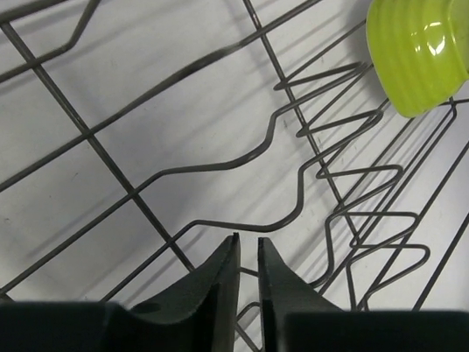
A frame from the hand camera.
Operator: Fingertips to the lime-green bowl at (429, 35), what's the distance?
Robot: Roughly 19.2 centimeters
